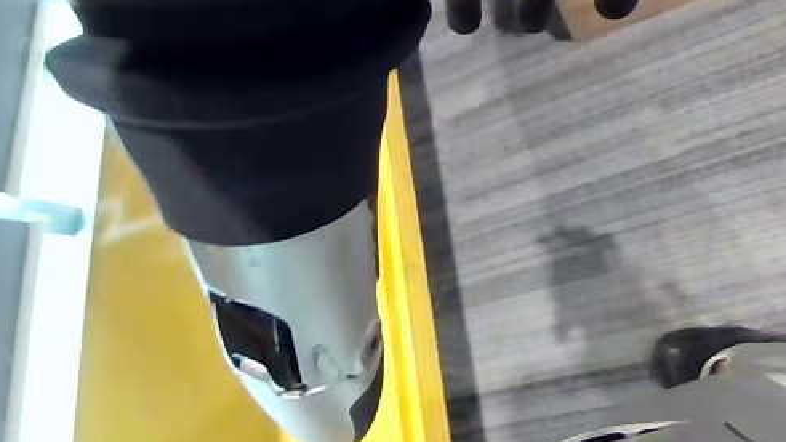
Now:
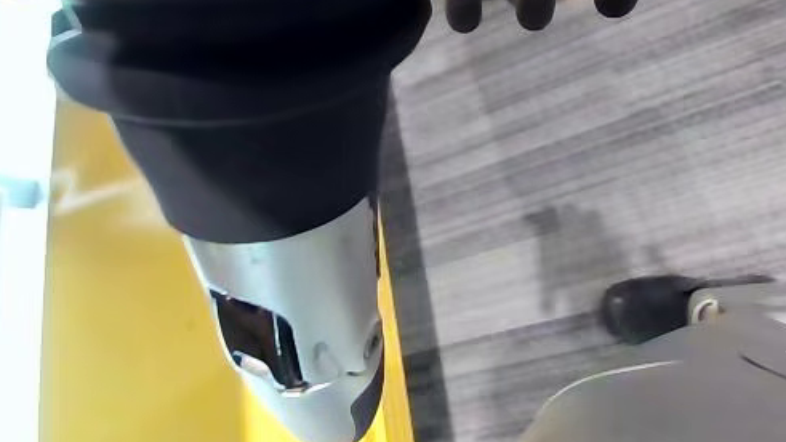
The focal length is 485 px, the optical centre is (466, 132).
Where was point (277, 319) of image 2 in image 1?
moved
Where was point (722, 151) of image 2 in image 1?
[782, 193]
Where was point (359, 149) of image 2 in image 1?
on the gripper
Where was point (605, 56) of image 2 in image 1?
[653, 92]
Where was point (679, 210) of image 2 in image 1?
[736, 255]
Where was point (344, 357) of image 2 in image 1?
moved
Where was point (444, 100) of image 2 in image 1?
[484, 133]
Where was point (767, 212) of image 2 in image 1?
out of view
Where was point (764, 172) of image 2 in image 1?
out of view
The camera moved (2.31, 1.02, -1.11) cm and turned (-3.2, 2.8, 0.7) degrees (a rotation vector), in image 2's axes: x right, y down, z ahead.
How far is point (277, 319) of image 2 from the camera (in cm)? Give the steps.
Same point in image 1: it moved, so can't triangulate
Estimated depth: about 11.9 cm
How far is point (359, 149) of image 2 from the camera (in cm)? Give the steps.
Same point in image 1: it moves with the camera, so can't triangulate
Estimated depth: about 10.2 cm
